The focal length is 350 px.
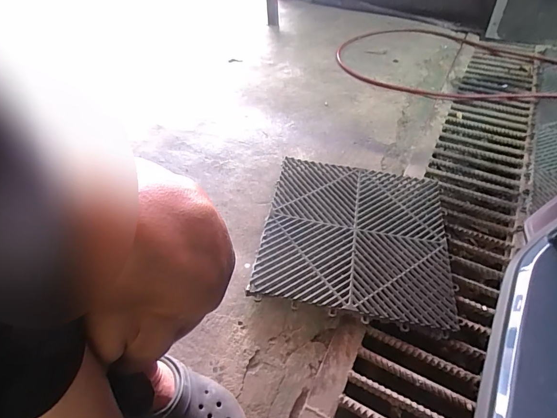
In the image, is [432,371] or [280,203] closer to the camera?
[432,371]

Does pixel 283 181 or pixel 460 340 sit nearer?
pixel 460 340

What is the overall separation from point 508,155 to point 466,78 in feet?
1.544

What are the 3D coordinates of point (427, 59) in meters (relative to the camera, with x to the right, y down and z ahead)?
(0.598, -0.600, 1.404)

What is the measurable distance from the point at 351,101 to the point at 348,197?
1.524 feet

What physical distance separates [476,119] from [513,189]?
13.62 inches

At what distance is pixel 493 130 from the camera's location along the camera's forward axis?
1.104 meters

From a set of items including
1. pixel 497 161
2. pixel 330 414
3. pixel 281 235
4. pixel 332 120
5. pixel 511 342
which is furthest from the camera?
pixel 332 120

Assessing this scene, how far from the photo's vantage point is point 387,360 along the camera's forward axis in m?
0.636

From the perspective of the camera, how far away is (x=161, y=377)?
52.9 cm

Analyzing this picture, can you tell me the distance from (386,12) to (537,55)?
0.870 metres

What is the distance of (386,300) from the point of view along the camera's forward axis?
2.258ft

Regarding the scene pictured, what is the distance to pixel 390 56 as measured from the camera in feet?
4.667

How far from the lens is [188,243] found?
0.232m

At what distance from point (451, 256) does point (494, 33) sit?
1.266 m

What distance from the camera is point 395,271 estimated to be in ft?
2.410

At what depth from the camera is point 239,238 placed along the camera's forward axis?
0.810 metres

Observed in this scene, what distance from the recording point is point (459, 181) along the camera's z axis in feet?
3.120

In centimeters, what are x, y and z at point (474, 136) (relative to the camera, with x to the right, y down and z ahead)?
(61.0, -22.6, 109.4)

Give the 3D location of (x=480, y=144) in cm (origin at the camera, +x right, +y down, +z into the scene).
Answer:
(61.4, -19.7, 106.7)

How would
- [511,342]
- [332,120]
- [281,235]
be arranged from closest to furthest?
[511,342], [281,235], [332,120]

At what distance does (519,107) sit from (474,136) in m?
0.229

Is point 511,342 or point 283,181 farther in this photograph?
point 283,181
